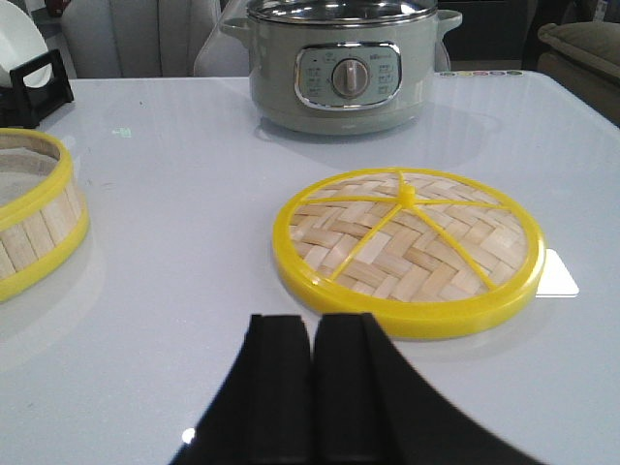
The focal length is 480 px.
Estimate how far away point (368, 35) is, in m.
0.518
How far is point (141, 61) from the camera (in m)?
1.467
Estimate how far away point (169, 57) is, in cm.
143.8
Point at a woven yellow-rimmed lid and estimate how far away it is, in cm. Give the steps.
Location: (429, 251)
Edges: (273, 242), (543, 263)
Span in the image = √((543 - 273)² + (263 - 242)²) = 271 px
Physical span ≈ 20.4 cm
Depth = focal length × physical span / span in the image = 480 × 20.4 / 271 = 36.1 cm
